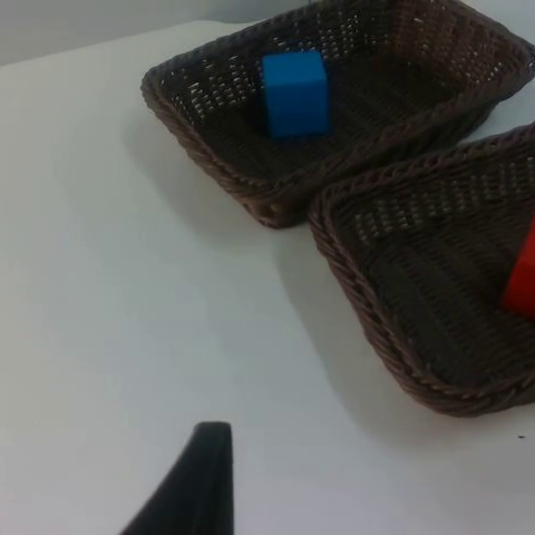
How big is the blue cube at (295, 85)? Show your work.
Real span ≈ 6.8 cm
Opposite edges: (292, 52), (300, 135)
Span in pixels = √((300 − 292)² + (135 − 52)²) = 83 px
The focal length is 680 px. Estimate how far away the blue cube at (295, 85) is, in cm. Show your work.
Depth = focal length × real span ÷ span in pixels = 680 × 6.8 ÷ 83 = 55.7 cm
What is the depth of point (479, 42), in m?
0.59
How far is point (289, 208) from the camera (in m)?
0.50
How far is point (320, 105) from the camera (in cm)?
55.9
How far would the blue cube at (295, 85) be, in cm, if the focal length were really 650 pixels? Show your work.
Depth = focal length × real span ÷ span in pixels = 650 × 6.8 ÷ 83 = 53.3 cm
